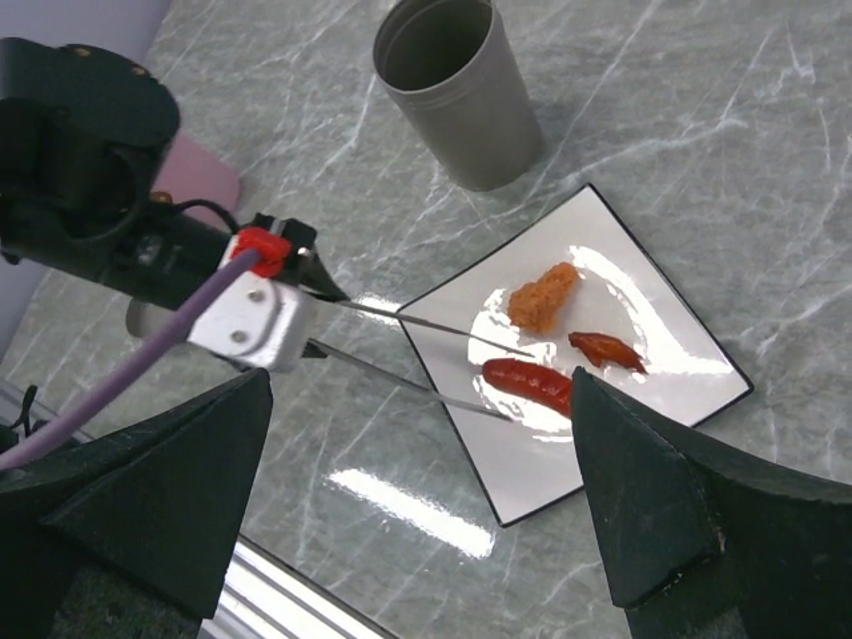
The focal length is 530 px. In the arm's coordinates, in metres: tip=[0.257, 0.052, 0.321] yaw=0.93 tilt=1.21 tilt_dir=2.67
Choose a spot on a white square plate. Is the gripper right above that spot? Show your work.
White square plate: pixel (525, 458)
Spot straight below the gripper: (583, 444)
Offset right in the picture ≈ -0.045 m
Offset up in the picture ≈ -0.012 m
Picture right, in the arm's axes = (cos(yaw), sin(yaw)) = (cos(0.93), sin(0.93)) = (0.598, 0.802)
Picture up, in the arm's axes = (-sin(yaw), cos(yaw)) = (-0.802, 0.598)
Move = offset right × picture right + offset up × picture up = -0.045 × (0.598, 0.802) + (-0.012) × (-0.802, 0.598) = (-0.017, -0.043) m
Goal = tip + move = (0.257, 0.052) + (-0.017, -0.043) = (0.240, 0.009) m
Length of the move = √((-0.017)² + (-0.043)²) = 0.046 m
Lined up (within 0.02 m)? 0.046 ≥ 0.02, so no
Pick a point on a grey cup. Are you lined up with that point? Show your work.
Grey cup: pixel (445, 63)
Spot straight below the gripper: (583, 444)
Offset right in the picture ≈ -0.085 m
Offset up in the picture ≈ 0.332 m
Picture right, in the arm's axes = (cos(yaw), sin(yaw)) = (cos(0.93), sin(0.93)) = (0.598, 0.802)
Picture up, in the arm's axes = (-sin(yaw), cos(yaw)) = (-0.802, 0.598)
Move = offset right × picture right + offset up × picture up = -0.085 × (0.598, 0.802) + 0.332 × (-0.802, 0.598) = (-0.317, 0.130) m
Goal = tip + move = (0.257, 0.052) + (-0.317, 0.130) = (-0.060, 0.182) m
Length of the move = √((-0.317)² + 0.130²) = 0.343 m
Lined up (within 0.02 m)? 0.343 ≥ 0.02, so no
